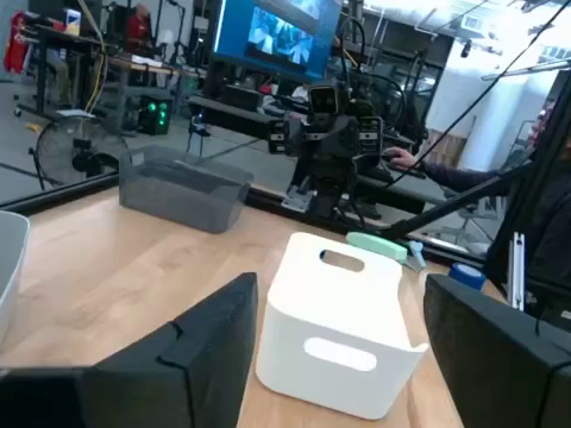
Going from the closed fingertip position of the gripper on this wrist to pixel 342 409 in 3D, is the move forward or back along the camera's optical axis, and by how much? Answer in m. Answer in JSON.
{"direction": "forward", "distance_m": 0.218}

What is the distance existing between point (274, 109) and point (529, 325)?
1171 millimetres

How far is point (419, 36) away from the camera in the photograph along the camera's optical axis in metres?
3.98

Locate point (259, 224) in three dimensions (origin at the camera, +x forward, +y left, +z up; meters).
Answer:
(0.712, 0.046, -0.019)

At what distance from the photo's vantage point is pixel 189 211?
0.62m

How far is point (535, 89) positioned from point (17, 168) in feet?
14.71

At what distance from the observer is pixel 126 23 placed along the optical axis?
3511 millimetres

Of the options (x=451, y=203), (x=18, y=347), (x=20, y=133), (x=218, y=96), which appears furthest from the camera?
(x=20, y=133)

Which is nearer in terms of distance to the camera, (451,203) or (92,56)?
(451,203)

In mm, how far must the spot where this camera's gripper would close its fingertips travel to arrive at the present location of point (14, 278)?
301

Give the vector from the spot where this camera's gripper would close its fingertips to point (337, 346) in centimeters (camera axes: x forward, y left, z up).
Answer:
(20.6, -2.8, -8.9)

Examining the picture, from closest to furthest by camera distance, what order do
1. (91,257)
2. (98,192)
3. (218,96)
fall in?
(91,257), (98,192), (218,96)

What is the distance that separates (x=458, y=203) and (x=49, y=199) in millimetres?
691

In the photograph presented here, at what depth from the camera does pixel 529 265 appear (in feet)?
2.62

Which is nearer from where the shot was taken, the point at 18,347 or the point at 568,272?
the point at 18,347

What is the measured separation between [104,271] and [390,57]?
13.560ft

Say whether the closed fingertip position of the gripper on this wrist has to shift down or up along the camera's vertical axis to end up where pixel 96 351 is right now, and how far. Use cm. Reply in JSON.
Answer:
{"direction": "down", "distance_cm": 9.6}

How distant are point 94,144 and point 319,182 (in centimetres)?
240.4

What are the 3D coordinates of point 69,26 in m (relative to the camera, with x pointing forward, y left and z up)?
(3.470, 1.898, 1.651)

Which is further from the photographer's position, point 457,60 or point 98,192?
point 457,60

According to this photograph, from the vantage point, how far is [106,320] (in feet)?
1.21

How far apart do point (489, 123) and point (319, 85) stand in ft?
13.27

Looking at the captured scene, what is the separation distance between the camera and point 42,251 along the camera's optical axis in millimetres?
451

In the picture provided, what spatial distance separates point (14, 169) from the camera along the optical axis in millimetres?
2488

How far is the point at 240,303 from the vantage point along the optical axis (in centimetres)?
8.6

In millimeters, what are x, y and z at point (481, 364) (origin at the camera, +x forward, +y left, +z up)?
(76, -40, -31)

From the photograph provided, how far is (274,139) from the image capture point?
634mm
